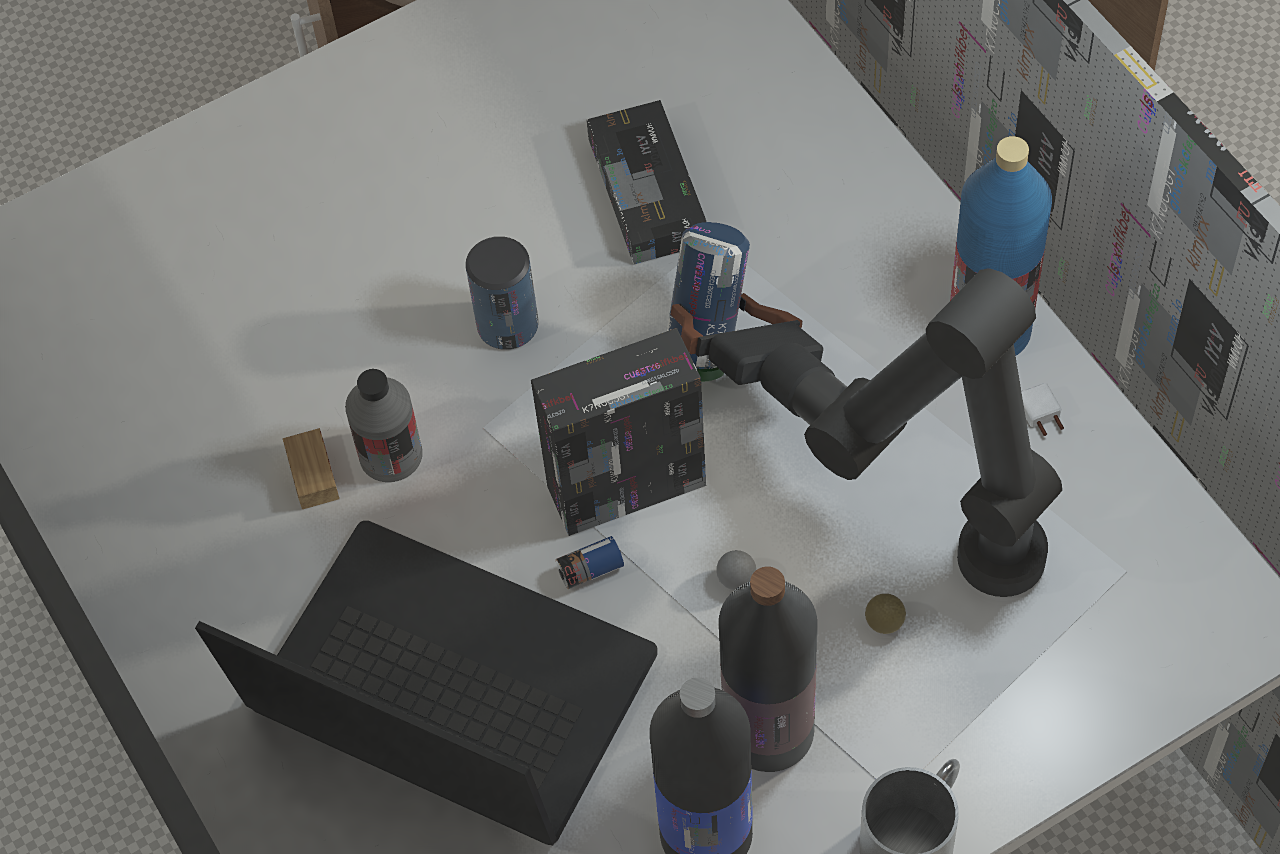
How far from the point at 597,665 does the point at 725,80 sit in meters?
0.740

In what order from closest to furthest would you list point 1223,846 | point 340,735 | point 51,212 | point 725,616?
point 725,616 → point 340,735 → point 51,212 → point 1223,846

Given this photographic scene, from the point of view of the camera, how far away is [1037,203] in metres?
2.485

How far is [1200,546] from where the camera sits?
256.9 centimetres

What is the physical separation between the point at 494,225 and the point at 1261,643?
0.926m

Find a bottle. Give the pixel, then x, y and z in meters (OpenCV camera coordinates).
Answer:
(1004,222), at (0.351, -0.197, 2.484)

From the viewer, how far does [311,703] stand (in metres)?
2.378

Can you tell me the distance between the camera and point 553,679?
251.4cm

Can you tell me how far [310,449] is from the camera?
2641 millimetres

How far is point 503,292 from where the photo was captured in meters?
2.629

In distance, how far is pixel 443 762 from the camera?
2340mm

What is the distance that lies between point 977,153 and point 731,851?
91.0 centimetres

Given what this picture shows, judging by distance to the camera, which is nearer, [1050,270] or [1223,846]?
[1050,270]

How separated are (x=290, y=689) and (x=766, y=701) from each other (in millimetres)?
437

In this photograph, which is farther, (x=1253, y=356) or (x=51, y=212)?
(x=51, y=212)

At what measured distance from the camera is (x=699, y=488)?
262.8 centimetres

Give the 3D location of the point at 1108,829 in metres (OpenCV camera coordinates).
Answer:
(0.577, 0.496, 3.176)

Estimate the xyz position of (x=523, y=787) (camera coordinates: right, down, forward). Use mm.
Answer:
(-103, 319, 2282)
